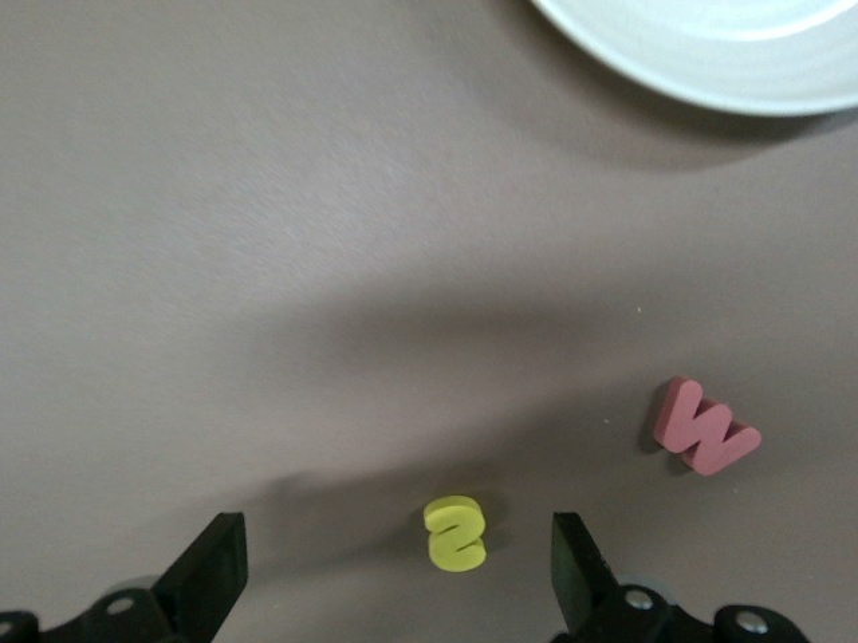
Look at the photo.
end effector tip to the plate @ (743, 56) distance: 17.9 cm
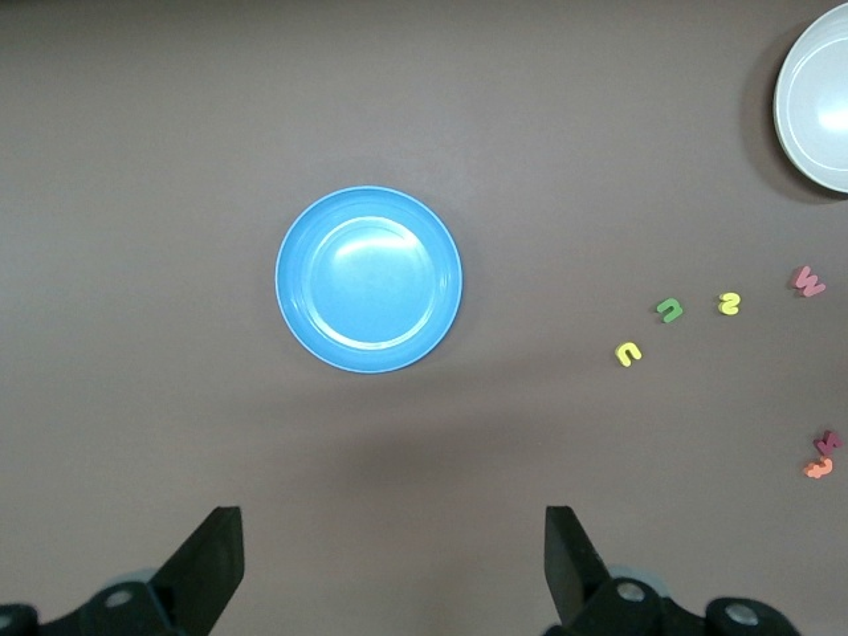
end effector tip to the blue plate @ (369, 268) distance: 41.5 cm
